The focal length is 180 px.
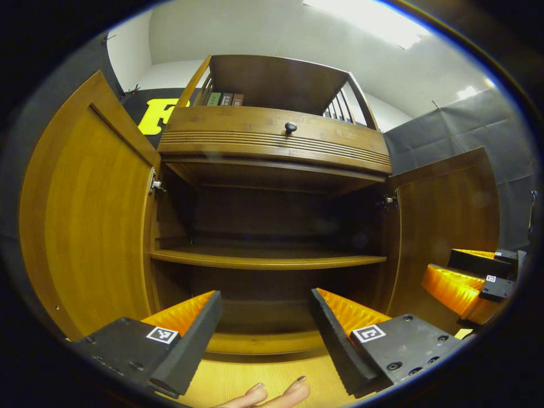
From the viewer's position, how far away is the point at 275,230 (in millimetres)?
671

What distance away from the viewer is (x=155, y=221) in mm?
311

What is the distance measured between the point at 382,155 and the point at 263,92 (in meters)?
0.647

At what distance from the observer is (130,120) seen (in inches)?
6.69

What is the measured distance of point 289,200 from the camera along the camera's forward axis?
680 mm

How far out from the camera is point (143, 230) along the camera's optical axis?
10.18 inches

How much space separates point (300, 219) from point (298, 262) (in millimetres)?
331

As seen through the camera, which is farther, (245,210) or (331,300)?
(245,210)

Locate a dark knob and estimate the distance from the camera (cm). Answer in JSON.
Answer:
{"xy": [289, 128], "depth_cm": 35.7}

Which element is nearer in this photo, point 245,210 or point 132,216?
point 132,216

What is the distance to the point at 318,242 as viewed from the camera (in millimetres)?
682

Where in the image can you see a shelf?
[266,259]

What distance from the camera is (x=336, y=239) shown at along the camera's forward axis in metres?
0.667

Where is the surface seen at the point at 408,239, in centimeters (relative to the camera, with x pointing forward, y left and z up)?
(31.8, -31.0, -9.0)

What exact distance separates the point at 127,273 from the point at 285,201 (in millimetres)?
574

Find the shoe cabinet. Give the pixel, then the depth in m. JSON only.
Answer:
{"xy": [275, 148], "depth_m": 0.357}

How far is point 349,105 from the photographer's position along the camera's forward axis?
0.601 m

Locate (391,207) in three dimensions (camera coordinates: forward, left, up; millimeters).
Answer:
(384, -299, -8)

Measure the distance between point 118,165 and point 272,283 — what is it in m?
0.684

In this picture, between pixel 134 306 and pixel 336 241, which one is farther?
pixel 336 241
